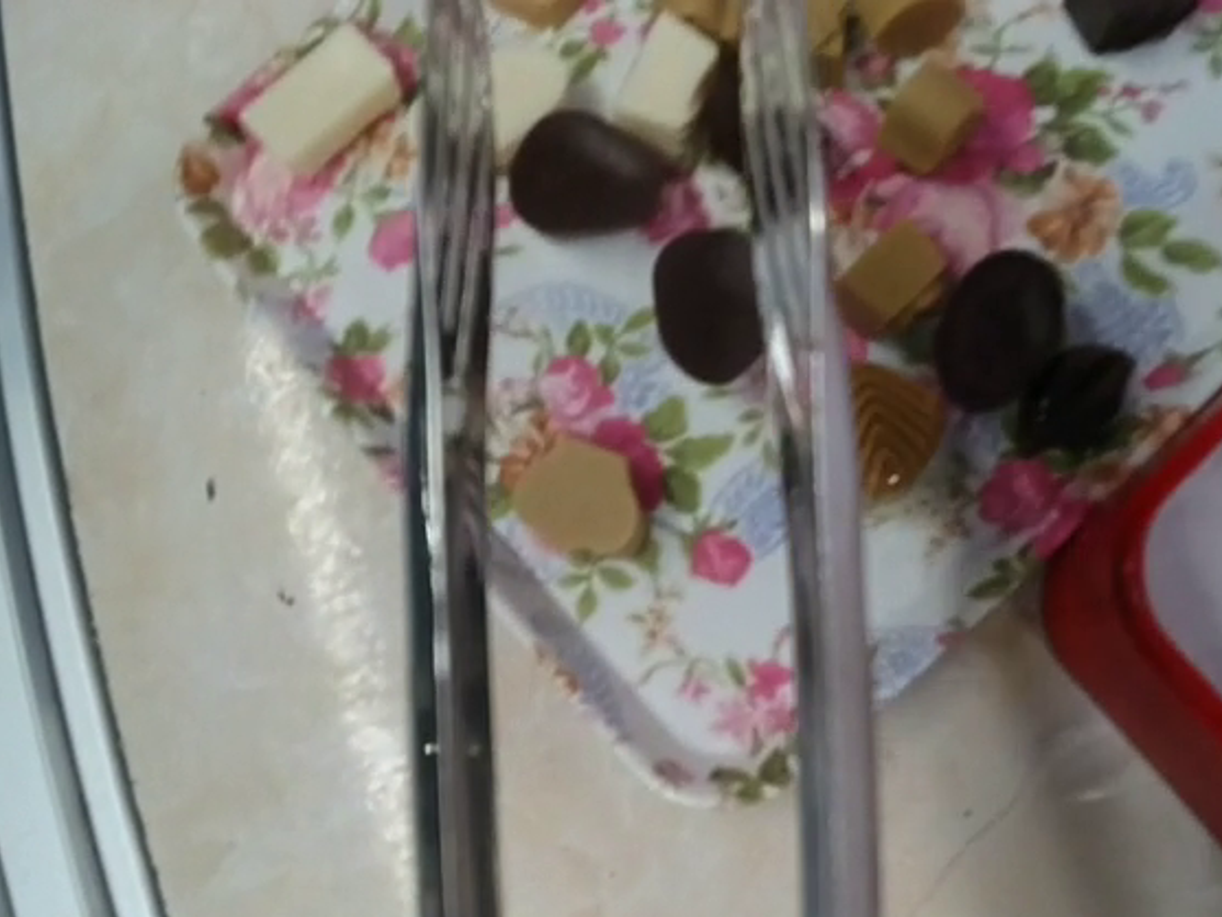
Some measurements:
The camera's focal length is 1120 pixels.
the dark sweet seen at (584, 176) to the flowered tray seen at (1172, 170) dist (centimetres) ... 14
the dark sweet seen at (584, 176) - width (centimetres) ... 3
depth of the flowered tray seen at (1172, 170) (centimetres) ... 24
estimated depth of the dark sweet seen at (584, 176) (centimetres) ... 23
